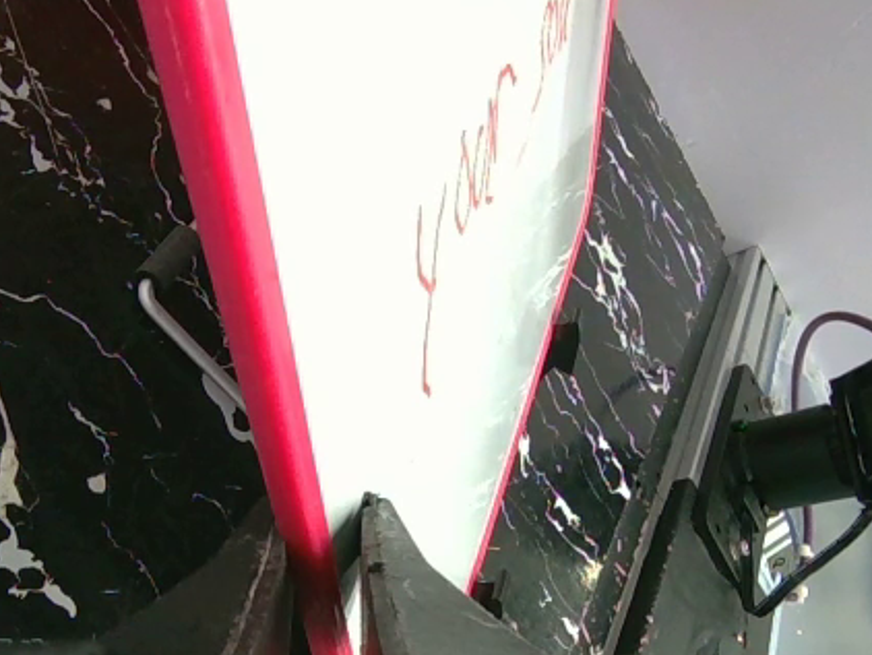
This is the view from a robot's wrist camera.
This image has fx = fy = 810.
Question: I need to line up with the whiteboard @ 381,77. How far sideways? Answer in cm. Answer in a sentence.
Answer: The sideways correction needed to align the end effector with the whiteboard @ 381,77 is 0.9cm right.

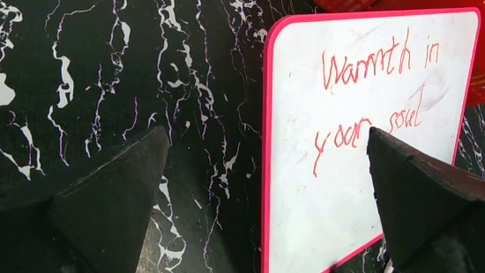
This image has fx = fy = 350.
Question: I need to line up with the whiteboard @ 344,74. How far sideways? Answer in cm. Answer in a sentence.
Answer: The sideways correction needed to align the end effector with the whiteboard is 7.0cm right.

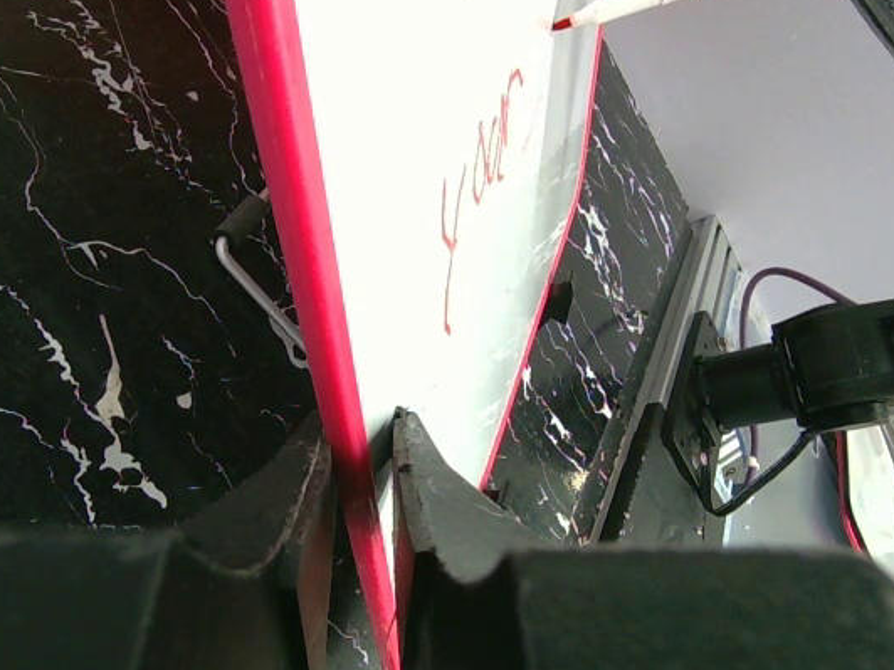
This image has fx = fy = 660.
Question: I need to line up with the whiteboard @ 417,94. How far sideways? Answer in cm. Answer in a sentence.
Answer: The sideways correction needed to align the end effector with the whiteboard is 1.1cm right.

